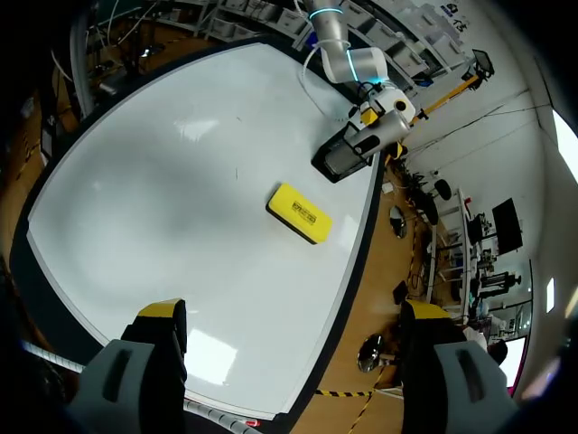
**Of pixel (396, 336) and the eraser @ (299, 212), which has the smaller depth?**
The eraser @ (299, 212)

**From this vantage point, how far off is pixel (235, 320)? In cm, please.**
23 centimetres

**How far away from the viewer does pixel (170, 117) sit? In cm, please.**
25 centimetres

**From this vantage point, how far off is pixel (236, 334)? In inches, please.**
9 inches

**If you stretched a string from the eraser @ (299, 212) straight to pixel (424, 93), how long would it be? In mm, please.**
2358 millimetres

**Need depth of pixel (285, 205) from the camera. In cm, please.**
29 centimetres

